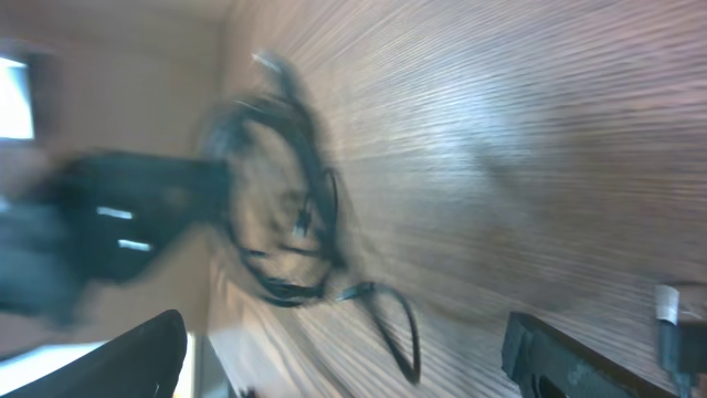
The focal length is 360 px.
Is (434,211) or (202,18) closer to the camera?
(434,211)

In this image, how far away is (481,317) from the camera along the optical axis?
0.197 metres

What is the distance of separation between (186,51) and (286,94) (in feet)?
1.715

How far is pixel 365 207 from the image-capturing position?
0.300 metres

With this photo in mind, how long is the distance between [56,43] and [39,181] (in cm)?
79.6

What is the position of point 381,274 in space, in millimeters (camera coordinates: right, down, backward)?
(25, 59, -277)

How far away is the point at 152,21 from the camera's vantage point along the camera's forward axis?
2.634 ft

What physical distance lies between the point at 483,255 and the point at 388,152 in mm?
112

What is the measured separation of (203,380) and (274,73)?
2.125 m

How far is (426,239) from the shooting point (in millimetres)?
235

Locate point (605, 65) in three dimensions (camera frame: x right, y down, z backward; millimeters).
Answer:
(107, -55, -148)

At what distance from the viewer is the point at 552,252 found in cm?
16.4

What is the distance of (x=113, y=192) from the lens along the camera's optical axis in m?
0.174

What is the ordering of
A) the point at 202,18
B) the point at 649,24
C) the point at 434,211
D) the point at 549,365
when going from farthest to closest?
the point at 202,18, the point at 434,211, the point at 649,24, the point at 549,365

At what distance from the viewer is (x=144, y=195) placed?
180 mm

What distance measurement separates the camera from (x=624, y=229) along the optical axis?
0.459 ft

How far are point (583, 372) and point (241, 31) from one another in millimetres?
767

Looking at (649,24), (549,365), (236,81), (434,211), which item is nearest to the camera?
(549,365)

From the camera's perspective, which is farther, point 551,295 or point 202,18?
point 202,18

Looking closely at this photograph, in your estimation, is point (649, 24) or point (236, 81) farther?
point (236, 81)

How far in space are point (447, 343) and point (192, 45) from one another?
0.885 metres

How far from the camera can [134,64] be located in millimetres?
792

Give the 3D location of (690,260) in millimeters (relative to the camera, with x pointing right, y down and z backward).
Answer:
(118, 22, -123)
